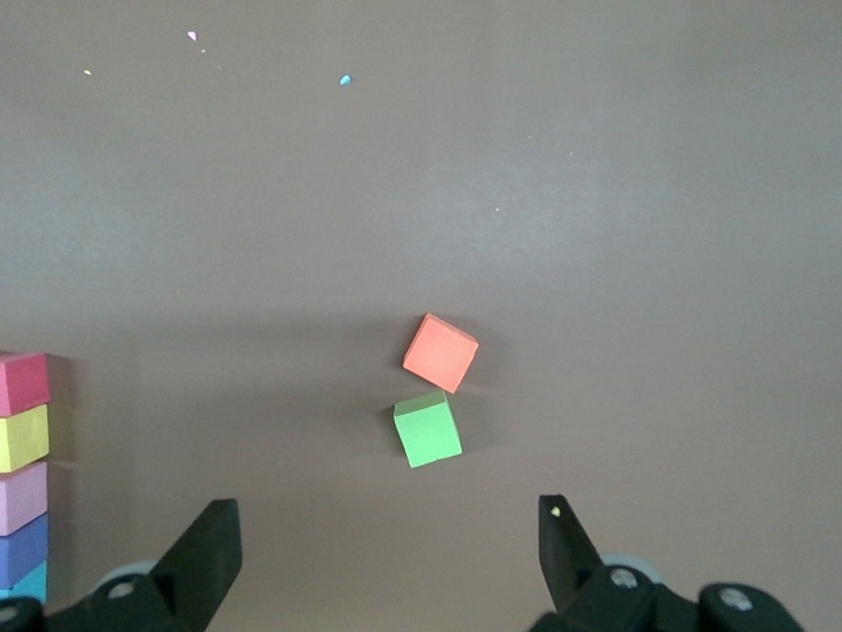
> If you average the pixel positions of the pink block near column 24, row 385 and the orange block near column 440, row 356, is the result to the left or right of the pink block near column 24, row 385? Answer in JSON.
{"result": "right"}
> Reading the objects left to right like words in a sentence, does the green cube near column 425, row 421 come before or after the pink block near column 24, row 385? Answer in JSON.
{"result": "after"}
> Which arrow key, left or right, moves a cursor on this image from the orange block near column 440, row 356 toward the yellow cube near column 24, row 435? Answer in JSON.
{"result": "left"}
> To push the yellow cube near column 24, row 435 away from the green cube near column 425, row 421, which side of the yellow cube near column 24, row 435 does my hand go on, left or right, from the camera's view? Answer in JSON.
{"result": "right"}
